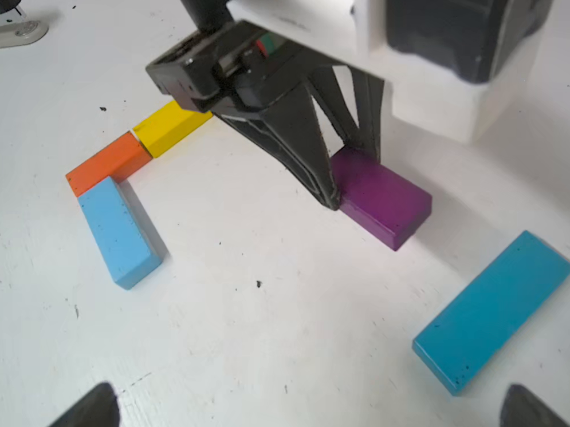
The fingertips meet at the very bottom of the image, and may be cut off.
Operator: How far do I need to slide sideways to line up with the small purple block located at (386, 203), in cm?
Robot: From here, 4.4 cm right.
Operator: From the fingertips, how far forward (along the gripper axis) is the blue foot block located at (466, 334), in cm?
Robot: Looks like 8.2 cm.
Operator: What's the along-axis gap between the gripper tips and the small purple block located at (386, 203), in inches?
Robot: I'd say 4.5 in.
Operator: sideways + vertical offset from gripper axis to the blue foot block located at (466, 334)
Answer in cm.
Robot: You'd move 8.4 cm right and 6.3 cm down.
